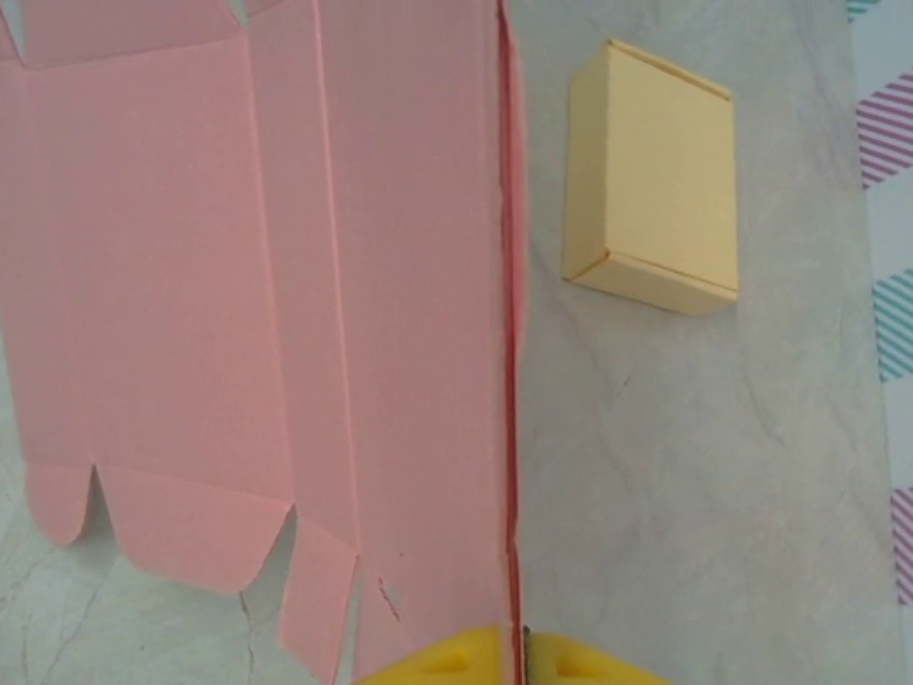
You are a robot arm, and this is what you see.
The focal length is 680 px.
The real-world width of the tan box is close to 11.5 cm.
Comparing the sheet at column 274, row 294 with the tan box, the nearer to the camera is the sheet.
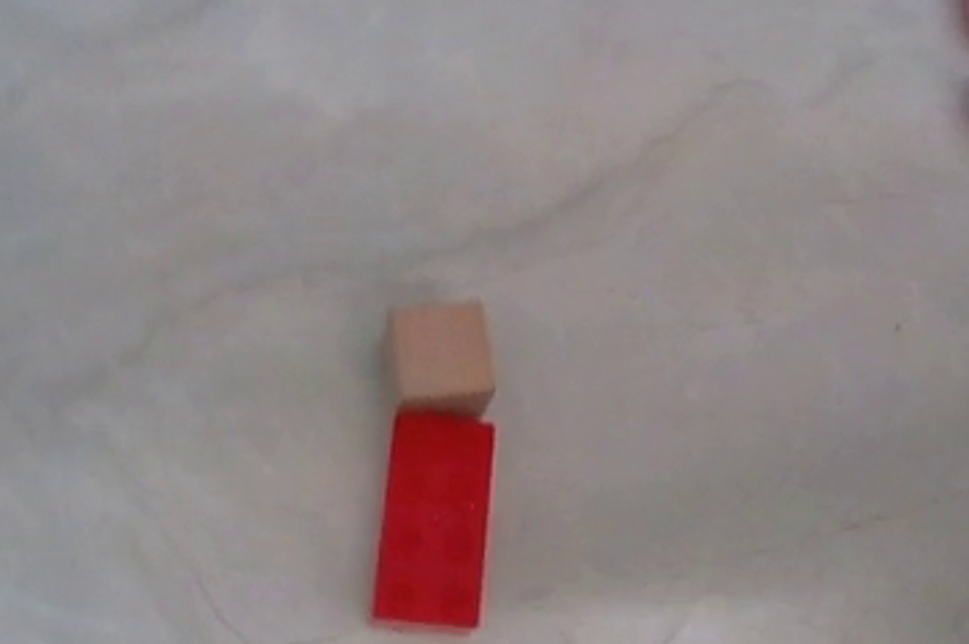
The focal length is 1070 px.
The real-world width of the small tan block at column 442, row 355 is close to 3.2 cm.
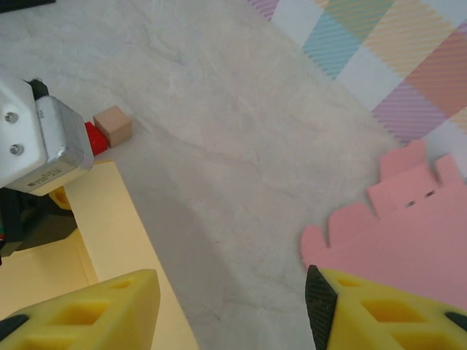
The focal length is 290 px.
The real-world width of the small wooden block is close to 3.5 cm.
